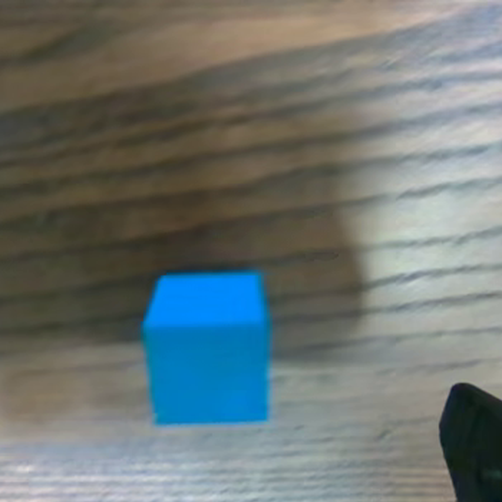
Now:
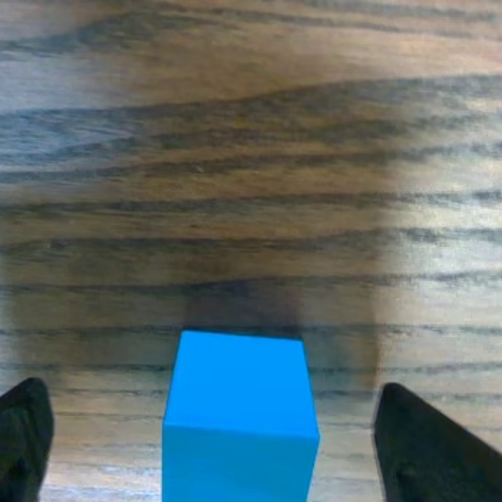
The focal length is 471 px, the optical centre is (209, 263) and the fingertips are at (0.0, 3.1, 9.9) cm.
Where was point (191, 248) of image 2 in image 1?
[158, 204]
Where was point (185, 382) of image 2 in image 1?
[164, 303]
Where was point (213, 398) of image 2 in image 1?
[186, 310]
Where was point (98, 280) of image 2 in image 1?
[87, 240]
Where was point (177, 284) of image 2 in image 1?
[151, 236]
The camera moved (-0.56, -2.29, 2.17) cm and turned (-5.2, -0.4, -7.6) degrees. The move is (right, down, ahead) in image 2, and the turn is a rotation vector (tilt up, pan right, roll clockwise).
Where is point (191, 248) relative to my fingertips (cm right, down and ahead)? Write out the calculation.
Same point in image 1: (158, 204)
Lens distortion: small
Corrected for the turn = (158, 204) rotated by (5.2, 0.4, 7.6) degrees = (172, 154)
Shift in y = 154 - 248 = -94 px
Pixels from centre = 154 - 263 = -109 px
Depth = (focal length * move down - pixels from centre * move ahead) / shift = (471 * (-2.29) - (-109) * 2.17) / (-94) = (-1078.59 - (-236.53)) / (-94) = -842.06 / (-94) = 9.0 cm
Right of the camera = (x - centre x) * depth / focal length = (191 - 209) * 9.0 / 471 = -0.3 cm
Down from the camera = (y - centre y) * depth / focal length = (248 - 263) * 9.0 / 471 = -0.3 cm
Offset = (right, down, depth) - fingertips = (-0.3, -0.3, 9.0) - (0.0, 3.1, 9.9) = (-0.3, -3.4, -0.9) cm
Between the fingers? no
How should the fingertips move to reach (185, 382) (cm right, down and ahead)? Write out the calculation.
Same point in image 1: (164, 303)
Lens distortion: small
Corrected for the turn = (164, 303) rotated by (5.2, 0.4, 7.6) degrees = (165, 254)
Shift in y = 254 - 382 = -128 px
Pixels from centre = 254 - 263 = -9 px
Depth = (focal length * move down - pixels from centre * move ahead) / shift = (471 * (-2.29) - (-9) * 2.17) / (-128) = (-1078.59 - (-19.53)) / (-128) = -1059.06 / (-128) = 8.3 cm
Right of the camera = (x - centre x) * depth / focal length = (185 - 209) * 8.3 / 471 = -0.4 cm
Down from the camera = (y - centre y) * depth / focal length = (382 - 263) * 8.3 / 471 = 2.1 cm
Offset = (right, down, depth) - fingertips = (-0.4, 2.1, 8.3) - (0.0, 3.1, 9.9) = (-0.4, -1.0, -1.6) cm
Between the fingers? maybe
